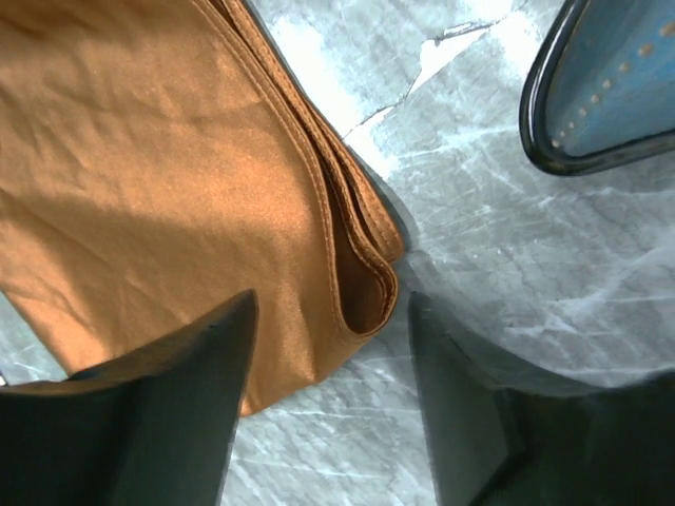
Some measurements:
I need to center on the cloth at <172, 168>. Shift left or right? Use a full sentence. Aligning the TCP with the cloth at <172, 168> requires a shift to the left.
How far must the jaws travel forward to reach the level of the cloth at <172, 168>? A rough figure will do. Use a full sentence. The gripper's remaining advance to be level with the cloth at <172, 168> is 0.07 metres.
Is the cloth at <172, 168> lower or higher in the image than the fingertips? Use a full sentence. In the image, the cloth at <172, 168> appears higher than the fingertips.
